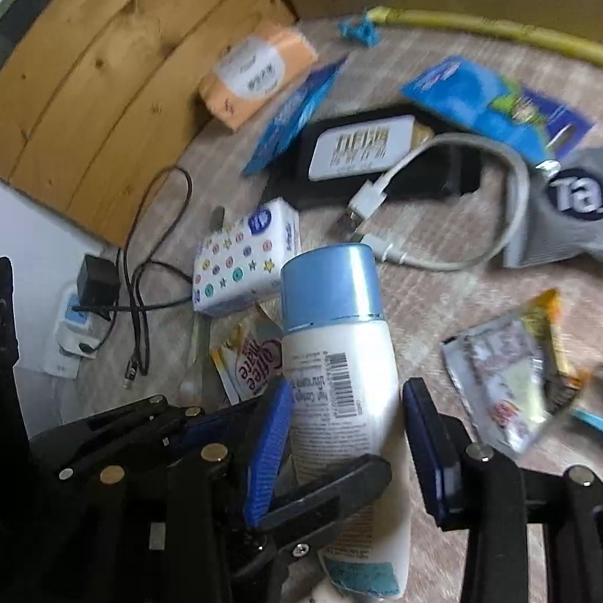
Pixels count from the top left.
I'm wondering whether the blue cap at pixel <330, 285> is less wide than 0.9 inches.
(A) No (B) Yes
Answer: A
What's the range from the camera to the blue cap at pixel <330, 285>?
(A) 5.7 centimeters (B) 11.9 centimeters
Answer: B
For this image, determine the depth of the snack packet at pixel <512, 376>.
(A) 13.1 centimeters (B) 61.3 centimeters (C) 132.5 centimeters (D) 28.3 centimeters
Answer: A
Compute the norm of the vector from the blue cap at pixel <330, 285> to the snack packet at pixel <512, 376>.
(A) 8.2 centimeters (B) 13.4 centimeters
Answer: A
